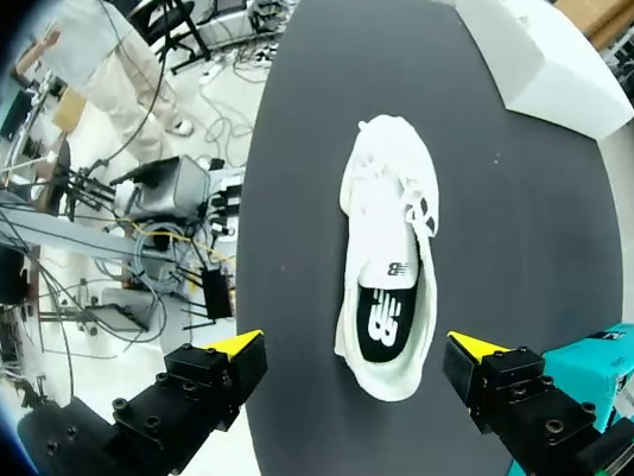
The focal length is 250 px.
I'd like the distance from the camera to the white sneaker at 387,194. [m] 0.215 m
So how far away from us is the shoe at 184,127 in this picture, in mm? 1088 mm
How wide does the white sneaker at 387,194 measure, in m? 0.070 m
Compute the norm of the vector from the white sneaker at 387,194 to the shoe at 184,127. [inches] 58.7 in
